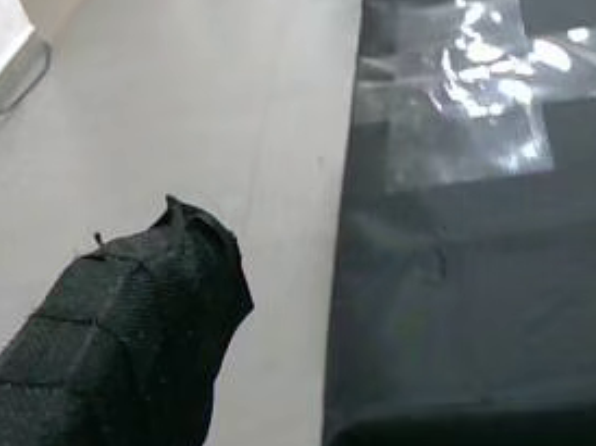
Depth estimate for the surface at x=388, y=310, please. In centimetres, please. About 24.8 centimetres
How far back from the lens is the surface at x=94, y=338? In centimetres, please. About 7.7 centimetres
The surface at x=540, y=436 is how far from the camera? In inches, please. About 8.1 inches
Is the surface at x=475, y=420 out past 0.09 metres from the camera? Yes
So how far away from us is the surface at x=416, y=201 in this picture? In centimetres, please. About 28.9 centimetres
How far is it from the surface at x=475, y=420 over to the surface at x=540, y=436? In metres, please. About 0.016 metres
